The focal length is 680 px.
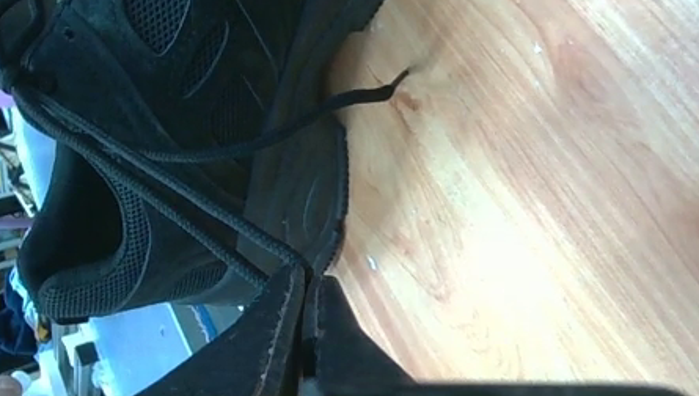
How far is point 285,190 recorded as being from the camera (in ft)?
0.831

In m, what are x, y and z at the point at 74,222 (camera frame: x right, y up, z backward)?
(-0.112, -0.010, -0.271)

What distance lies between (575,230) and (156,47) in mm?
129

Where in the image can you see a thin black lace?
(237, 222)

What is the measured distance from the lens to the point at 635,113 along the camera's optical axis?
16.0cm

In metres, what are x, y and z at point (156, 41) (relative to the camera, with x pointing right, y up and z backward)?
(-0.056, 0.046, -0.195)

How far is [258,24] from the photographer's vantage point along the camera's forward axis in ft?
0.662

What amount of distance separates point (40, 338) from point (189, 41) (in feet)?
4.002

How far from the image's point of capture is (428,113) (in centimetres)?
22.2

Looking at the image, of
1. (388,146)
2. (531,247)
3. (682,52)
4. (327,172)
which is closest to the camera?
(682,52)

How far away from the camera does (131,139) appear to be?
8.29 inches

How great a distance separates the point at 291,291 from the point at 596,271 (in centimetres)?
9.2

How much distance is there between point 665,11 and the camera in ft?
0.486

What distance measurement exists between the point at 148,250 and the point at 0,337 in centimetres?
126.6

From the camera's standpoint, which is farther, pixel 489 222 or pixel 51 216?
pixel 51 216

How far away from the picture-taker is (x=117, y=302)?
25.3 cm

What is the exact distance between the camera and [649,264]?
16.6cm

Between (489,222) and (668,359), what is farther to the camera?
(489,222)
